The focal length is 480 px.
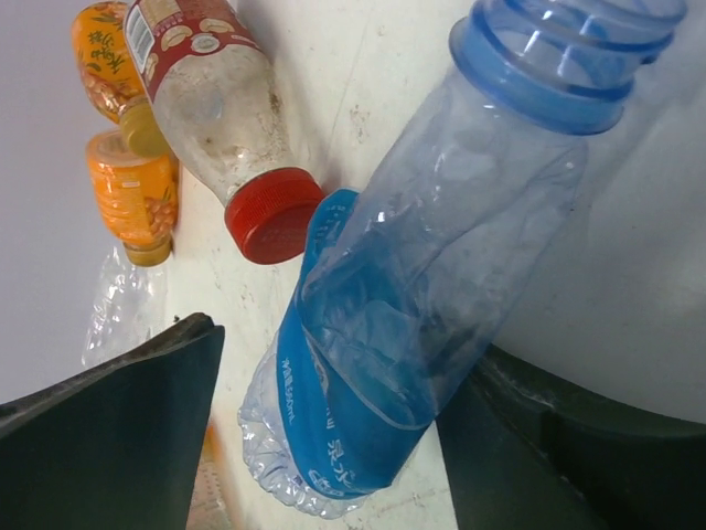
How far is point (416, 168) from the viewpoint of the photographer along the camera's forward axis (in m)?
0.103

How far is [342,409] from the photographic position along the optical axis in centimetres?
11.0

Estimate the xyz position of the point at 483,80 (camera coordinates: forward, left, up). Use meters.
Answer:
(0.093, -0.025, 0.035)

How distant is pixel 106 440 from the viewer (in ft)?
0.231

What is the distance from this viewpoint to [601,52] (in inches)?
3.40

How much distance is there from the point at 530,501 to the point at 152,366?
7.3cm

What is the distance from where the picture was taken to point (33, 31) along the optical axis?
1.341 feet

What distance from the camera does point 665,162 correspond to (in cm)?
9.3

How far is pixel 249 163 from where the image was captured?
0.186 metres

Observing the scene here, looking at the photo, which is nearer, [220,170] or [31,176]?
[220,170]

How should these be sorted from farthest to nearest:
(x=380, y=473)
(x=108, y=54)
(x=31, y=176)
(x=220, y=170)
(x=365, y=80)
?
(x=31, y=176)
(x=108, y=54)
(x=220, y=170)
(x=365, y=80)
(x=380, y=473)

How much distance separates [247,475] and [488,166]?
32.6 cm

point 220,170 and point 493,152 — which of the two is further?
point 220,170

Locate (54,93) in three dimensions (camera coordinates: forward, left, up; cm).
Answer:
(44.1, 28.5, 16.4)

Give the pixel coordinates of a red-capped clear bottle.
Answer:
(211, 99)

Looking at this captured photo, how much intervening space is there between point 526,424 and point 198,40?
0.199 metres

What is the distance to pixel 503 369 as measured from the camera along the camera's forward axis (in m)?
0.098

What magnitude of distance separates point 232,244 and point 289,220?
138mm
